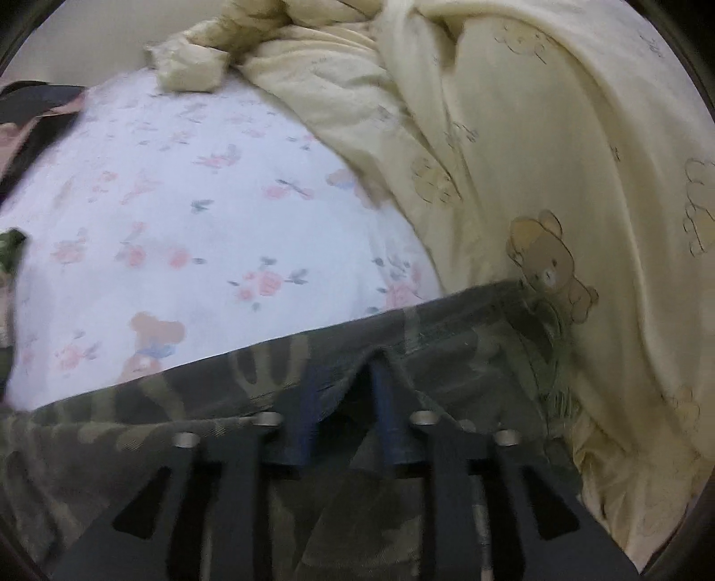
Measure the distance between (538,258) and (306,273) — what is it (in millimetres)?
149

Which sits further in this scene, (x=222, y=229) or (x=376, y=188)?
(x=376, y=188)

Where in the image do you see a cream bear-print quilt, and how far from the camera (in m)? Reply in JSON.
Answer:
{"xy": [559, 179], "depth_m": 0.099}

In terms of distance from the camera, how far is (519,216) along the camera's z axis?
13.2 cm

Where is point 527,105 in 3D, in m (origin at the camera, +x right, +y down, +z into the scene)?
(0.098, -0.105, 0.098)

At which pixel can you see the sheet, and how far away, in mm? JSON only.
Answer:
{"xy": [179, 233], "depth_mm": 188}

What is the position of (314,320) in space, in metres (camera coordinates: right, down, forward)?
(-0.020, 0.014, 0.170)

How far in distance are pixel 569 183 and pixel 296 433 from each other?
0.522 ft

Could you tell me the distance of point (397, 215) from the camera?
0.215m

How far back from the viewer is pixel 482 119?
5.20 inches

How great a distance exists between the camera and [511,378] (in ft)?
0.462

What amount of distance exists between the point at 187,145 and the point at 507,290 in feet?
1.164

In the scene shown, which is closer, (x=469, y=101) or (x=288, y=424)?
(x=288, y=424)

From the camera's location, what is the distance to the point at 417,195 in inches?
7.98

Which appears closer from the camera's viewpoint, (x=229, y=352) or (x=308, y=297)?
(x=229, y=352)

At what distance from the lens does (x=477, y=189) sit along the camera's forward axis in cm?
15.6

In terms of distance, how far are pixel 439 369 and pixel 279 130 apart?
0.298 m

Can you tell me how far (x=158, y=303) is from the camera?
16.0cm

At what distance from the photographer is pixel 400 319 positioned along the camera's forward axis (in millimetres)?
162
